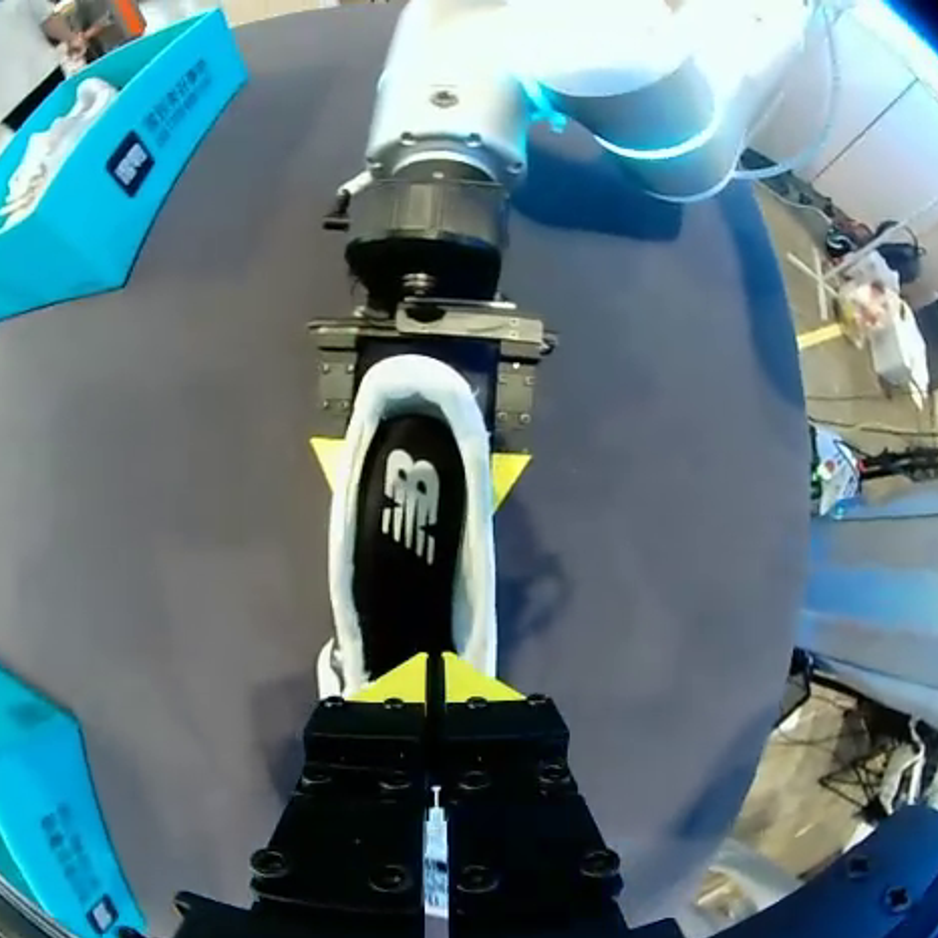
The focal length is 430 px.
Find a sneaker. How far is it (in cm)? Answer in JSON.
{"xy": [411, 514], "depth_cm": 23.0}
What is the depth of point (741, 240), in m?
0.293
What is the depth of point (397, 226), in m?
0.138
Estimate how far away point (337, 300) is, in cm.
28.1
